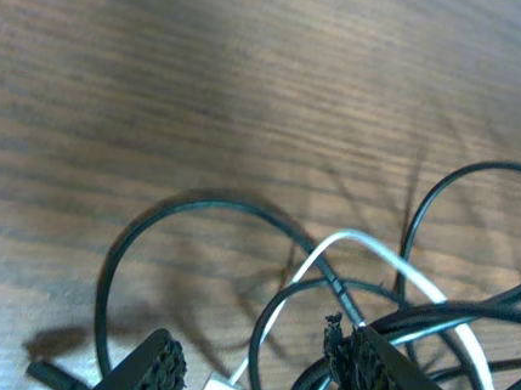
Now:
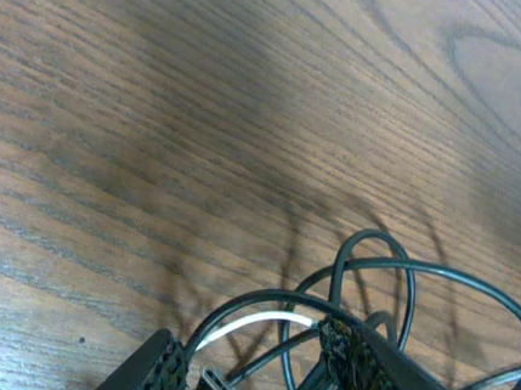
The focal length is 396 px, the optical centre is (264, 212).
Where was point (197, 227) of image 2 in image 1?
[70, 156]
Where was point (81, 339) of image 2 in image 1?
out of view
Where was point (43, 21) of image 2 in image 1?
out of view
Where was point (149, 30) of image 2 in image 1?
out of view
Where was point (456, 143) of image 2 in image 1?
[374, 13]
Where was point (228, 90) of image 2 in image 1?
out of view
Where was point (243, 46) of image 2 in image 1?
out of view
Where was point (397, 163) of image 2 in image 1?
[305, 45]
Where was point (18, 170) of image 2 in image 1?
out of view
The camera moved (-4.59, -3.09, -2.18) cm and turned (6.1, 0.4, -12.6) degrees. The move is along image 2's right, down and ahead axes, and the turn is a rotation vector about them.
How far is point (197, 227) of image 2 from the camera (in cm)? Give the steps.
Match in image 1: (70, 156)
Lens distortion: small
Corrected for the turn = (70, 156) rotated by (-6.1, -0.4, 12.6) degrees = (82, 157)
Parallax in x = 82 - 197 = -115 px
Pixels from centre = 82 - 264 = -182 px
Depth = (focal length * move right - pixels from centre * move ahead) / parallax = (396 * (-4.59) - (-182) * (-2.18)) / (-115) = (-1817.64 - 396.76) / (-115) = -2214.4 / (-115) = 19.3 cm
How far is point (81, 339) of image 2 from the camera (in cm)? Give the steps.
Match in image 1: out of view, so can't triangulate
Depth ~ 16.5 cm
